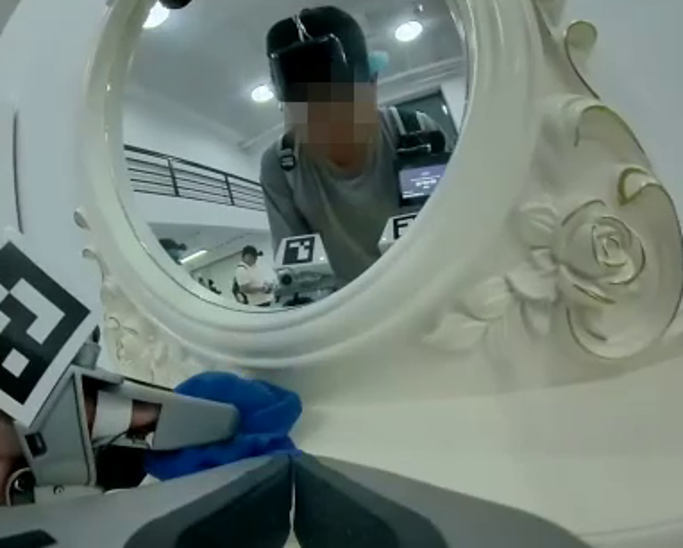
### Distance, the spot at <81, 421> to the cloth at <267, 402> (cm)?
12.9 centimeters

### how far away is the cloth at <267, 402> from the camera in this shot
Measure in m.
0.181 meters

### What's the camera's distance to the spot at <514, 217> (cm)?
16.9 centimeters

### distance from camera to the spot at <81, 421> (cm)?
6.9 centimeters

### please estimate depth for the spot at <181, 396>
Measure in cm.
12.8 centimeters

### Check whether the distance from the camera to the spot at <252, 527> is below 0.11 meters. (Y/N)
Y

